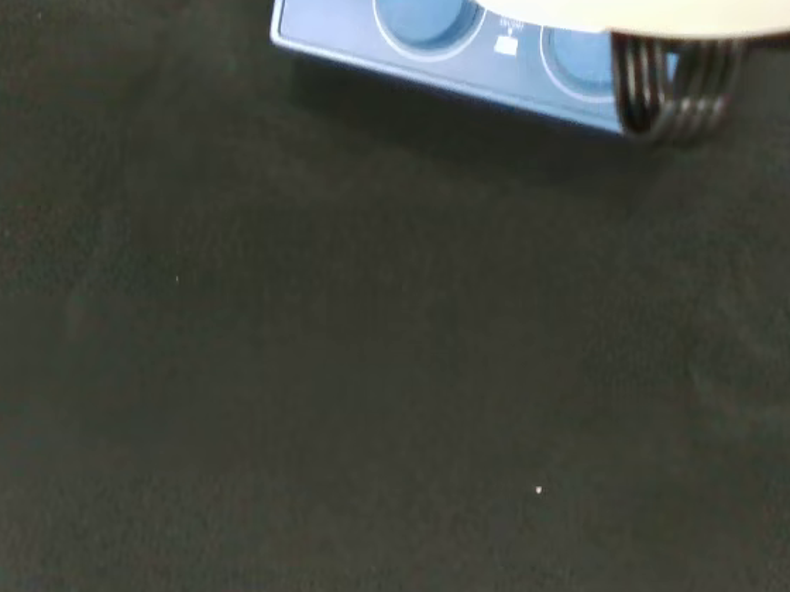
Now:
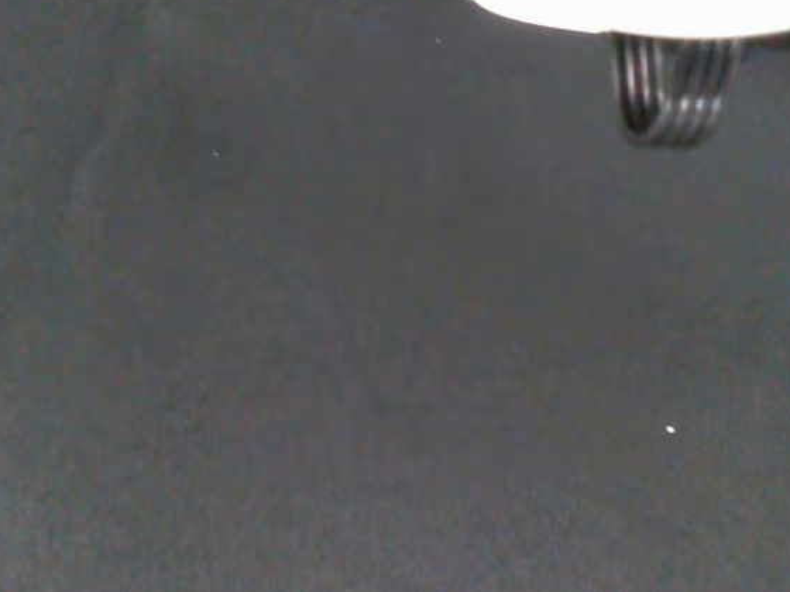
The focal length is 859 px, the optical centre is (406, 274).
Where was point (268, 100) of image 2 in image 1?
[219, 234]
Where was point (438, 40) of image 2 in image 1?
[350, 182]
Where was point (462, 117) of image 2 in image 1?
[369, 242]
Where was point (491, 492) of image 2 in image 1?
[397, 548]
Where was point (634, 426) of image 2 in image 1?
[510, 489]
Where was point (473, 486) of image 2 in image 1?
[382, 543]
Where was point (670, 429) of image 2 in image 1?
[538, 488]
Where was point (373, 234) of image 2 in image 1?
[301, 338]
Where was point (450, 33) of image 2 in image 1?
[360, 177]
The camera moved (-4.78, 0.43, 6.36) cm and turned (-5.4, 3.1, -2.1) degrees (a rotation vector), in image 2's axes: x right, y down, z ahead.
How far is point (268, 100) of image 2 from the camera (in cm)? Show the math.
Same point in image 1: (219, 234)
Lens distortion: small
With the camera's turn undone = (219, 234) rotated by (5.4, -3.1, 2.1) degrees = (171, 143)
Disparity in x = 171 − 268 = -97 px
Pixels from centre = 171 − 406 = -235 px
Depth = (focal length × move right − pixels from centre × move ahead) ÷ disparity = (859 × (-4.78) − (-235) × 6.36) ÷ (-97) = (-4106.02 − (-1494.6)) ÷ (-97) = -2611.42 ÷ (-97) = 26.9 cm
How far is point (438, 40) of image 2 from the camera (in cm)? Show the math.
Same point in image 1: (350, 182)
Lens distortion: small
With the camera's turn undone = (350, 182) rotated by (5.4, -3.1, 2.1) degrees = (307, 95)
Disparity in x = 307 − 438 = -131 px
Pixels from centre = 307 − 406 = -99 px
Depth = (focal length × move right − pixels from centre × move ahead) ÷ disparity = (859 × (-4.78) − (-99) × 6.36) ÷ (-131) = (-4106.02 − (-629.64)) ÷ (-131) = -3476.38 ÷ (-131) = 26.5 cm
